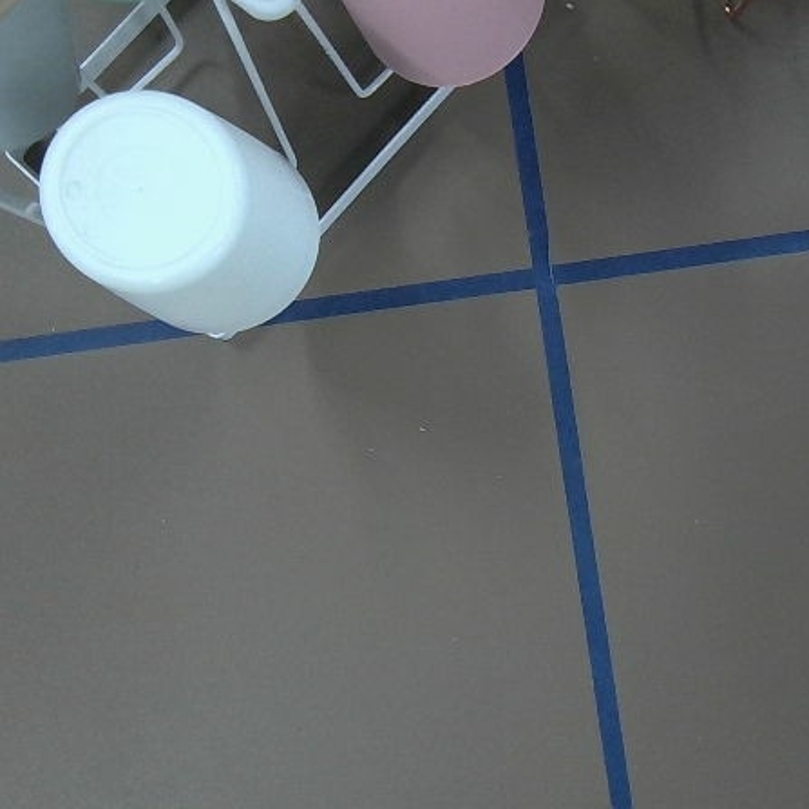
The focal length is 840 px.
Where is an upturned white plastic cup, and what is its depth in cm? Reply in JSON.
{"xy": [180, 214], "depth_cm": 23.4}
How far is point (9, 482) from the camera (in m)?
0.39
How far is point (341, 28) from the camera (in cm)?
39.7
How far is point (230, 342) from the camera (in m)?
0.39
